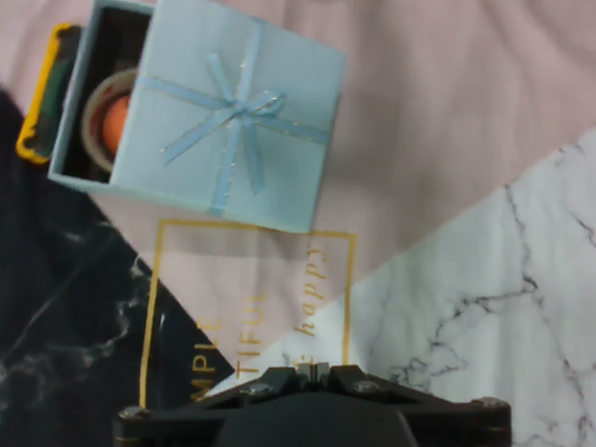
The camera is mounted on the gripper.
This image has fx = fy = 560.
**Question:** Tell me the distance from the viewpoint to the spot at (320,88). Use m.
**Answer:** Approximately 0.448 m.

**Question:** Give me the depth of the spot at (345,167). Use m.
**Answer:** Roughly 0.507 m from the viewpoint.

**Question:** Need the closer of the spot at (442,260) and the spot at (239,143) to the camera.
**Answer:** The spot at (239,143) is nearer.

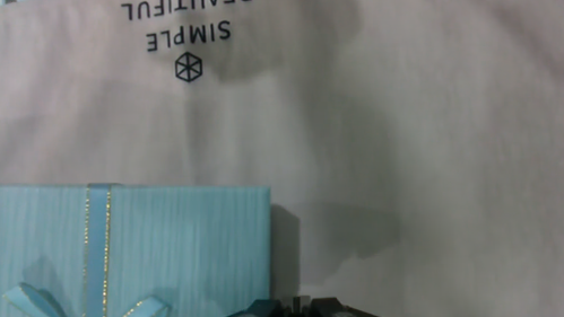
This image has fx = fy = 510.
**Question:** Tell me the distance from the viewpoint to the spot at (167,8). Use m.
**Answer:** Approximately 0.321 m.

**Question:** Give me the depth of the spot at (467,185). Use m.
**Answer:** Roughly 0.277 m from the viewpoint.

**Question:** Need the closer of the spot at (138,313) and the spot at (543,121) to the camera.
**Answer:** The spot at (138,313) is nearer.

